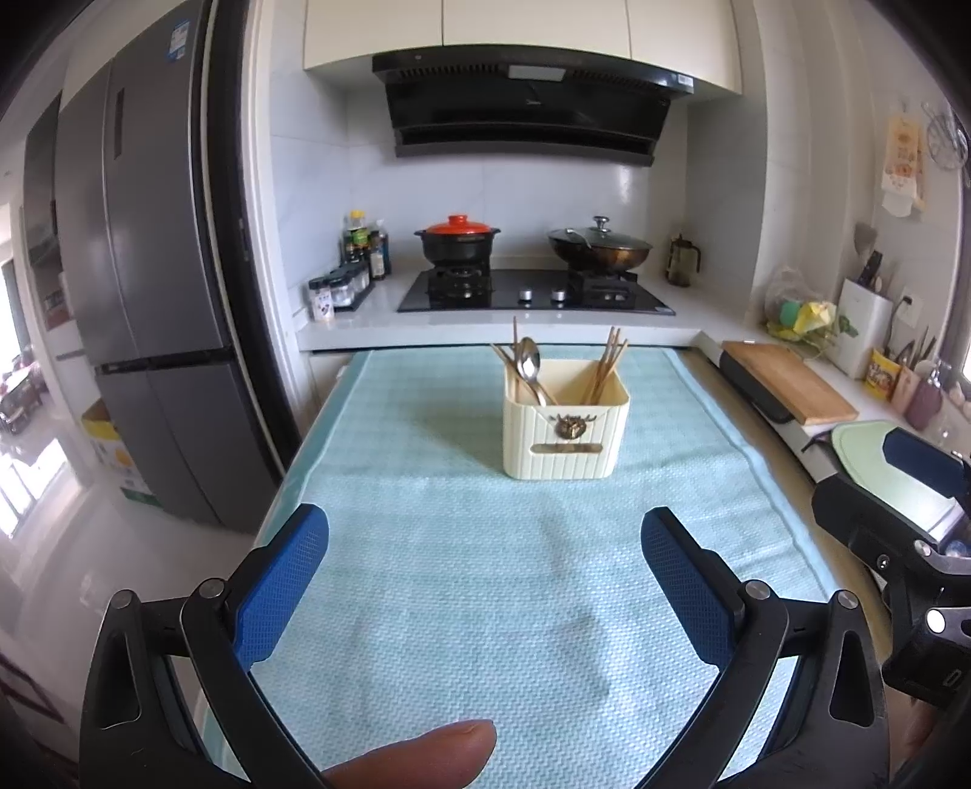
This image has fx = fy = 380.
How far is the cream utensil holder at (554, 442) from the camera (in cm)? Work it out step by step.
True size: about 16.0 cm
Opposite edges: (503, 418), (626, 421)
Size in pixels = sqrt((626 - 503)^2 + (421 - 418)^2) = 123 px
Depth = focal length * true size / size in pixels = 380 * 16.0 / 123 = 49.4 cm
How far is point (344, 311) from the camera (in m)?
0.964
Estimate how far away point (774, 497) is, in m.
0.447
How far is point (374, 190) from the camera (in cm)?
116.9
